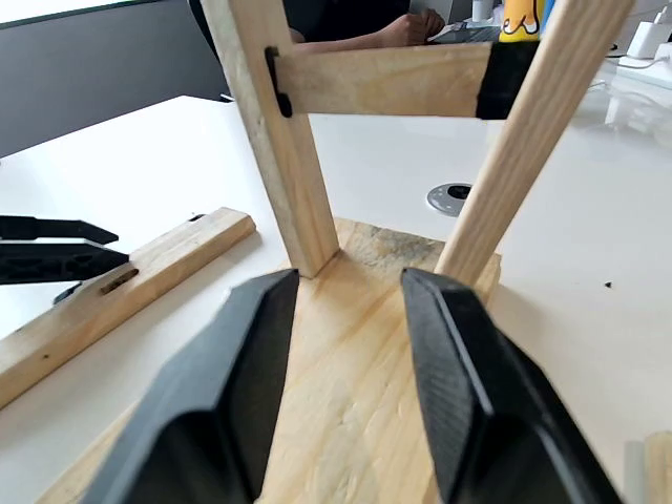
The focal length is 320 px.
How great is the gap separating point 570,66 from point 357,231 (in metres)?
0.159

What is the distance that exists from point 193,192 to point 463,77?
34.9 centimetres

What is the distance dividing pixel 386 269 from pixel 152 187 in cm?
35.5

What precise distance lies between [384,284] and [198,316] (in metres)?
0.134

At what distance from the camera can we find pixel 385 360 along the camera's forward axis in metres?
0.156

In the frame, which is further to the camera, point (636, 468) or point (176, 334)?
point (176, 334)

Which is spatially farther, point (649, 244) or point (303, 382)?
point (649, 244)

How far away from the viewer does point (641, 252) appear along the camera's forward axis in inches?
8.93

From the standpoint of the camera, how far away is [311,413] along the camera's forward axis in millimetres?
141

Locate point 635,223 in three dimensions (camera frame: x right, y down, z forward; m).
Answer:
(0.235, -0.035, 0.252)

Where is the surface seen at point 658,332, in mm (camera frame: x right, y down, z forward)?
(179, 37, 177)

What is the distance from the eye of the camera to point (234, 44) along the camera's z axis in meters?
0.147

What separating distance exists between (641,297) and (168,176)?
19.76 inches

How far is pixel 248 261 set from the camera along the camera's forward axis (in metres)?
0.265

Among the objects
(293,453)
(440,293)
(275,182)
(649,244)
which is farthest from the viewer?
(649,244)

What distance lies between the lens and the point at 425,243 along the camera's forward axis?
0.730ft

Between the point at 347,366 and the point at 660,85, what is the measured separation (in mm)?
668

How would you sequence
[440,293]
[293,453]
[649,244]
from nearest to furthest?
[440,293] → [293,453] → [649,244]

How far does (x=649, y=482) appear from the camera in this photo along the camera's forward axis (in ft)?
0.395

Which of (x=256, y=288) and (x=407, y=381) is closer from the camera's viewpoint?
(x=256, y=288)

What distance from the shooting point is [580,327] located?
0.186 meters

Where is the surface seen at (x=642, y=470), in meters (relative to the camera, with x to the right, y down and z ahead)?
(0.127, 0.086, 0.130)

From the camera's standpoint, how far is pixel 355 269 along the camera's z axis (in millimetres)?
209
